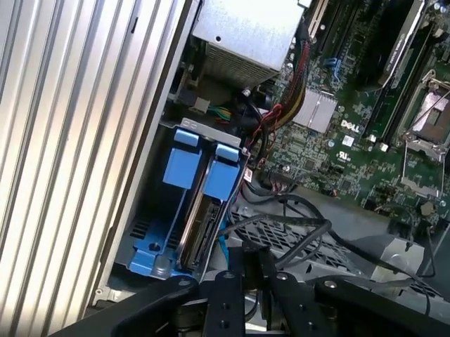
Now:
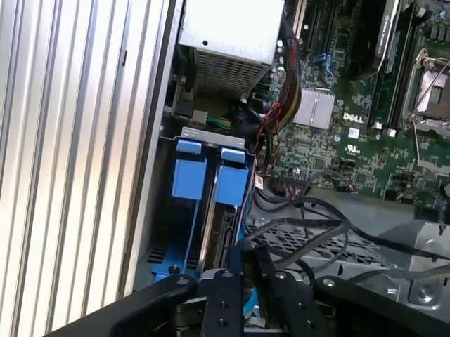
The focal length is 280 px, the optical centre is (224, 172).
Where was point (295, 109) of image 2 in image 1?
[296, 111]
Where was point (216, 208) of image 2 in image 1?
[203, 199]
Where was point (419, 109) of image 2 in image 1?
[414, 128]
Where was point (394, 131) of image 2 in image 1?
[386, 146]
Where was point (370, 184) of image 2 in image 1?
[353, 192]
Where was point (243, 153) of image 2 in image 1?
[237, 152]
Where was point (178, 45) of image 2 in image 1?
[191, 35]
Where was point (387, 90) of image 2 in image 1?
[388, 105]
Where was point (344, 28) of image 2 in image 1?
[360, 34]
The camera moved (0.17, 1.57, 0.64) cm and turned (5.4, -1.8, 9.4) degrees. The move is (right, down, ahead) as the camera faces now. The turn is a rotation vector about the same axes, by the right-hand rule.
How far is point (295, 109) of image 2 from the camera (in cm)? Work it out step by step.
Match in image 1: (296, 111)
Lens distortion: small
With the camera's turn undone = (296, 111) rotated by (-5.4, 1.8, -9.4) degrees = (295, 126)
Shift in y = 126 − 109 = 17 px
Pixels from centre = 126 − 172 = -46 px
Depth = (focal length × move down − pixels from centre × move ahead) ÷ shift = (280 × 1.57 − (-46) × 0.64) ÷ 17 = (439.6 − (-29.44)) ÷ 17 = 469.04 ÷ 17 = 27.6 cm
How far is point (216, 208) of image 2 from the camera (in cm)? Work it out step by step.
Match in image 1: (203, 199)
Lens distortion: small
With the camera's turn undone = (203, 199) rotated by (-5.4, 1.8, -9.4) degrees = (218, 228)
Shift in y = 228 − 208 = 20 px
Pixels from centre = 228 − 172 = 56 px
Depth = (focal length × move down − pixels from centre × move ahead) ÷ shift = (280 × 1.57 − 56 × 0.64) ÷ 20 = (439.6 − 35.84) ÷ 20 = 403.76 ÷ 20 = 20.2 cm
